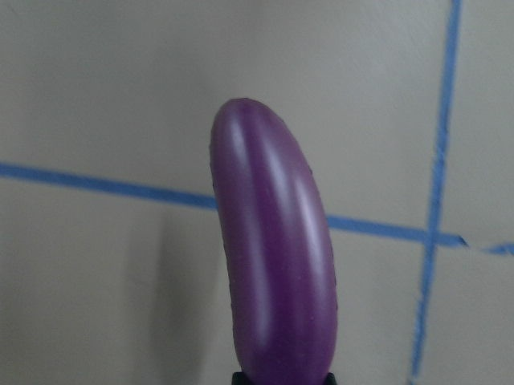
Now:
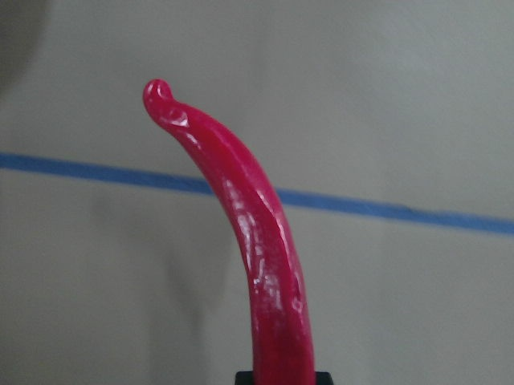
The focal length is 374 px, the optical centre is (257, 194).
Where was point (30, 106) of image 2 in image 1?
out of view
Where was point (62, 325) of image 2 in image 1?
out of view
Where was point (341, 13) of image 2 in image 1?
[253, 57]
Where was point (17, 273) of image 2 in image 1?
out of view
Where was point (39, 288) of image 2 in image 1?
out of view
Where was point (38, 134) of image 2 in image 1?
out of view
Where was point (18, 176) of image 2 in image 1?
out of view
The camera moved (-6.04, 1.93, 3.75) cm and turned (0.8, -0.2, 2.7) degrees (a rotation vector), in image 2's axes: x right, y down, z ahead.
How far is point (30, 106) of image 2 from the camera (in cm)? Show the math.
In image 1: out of view, so can't triangulate
Depth by eye ≈ 22.9 cm
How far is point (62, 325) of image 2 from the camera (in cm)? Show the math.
In image 1: out of view, so can't triangulate
Depth by eye ≈ 23.0 cm
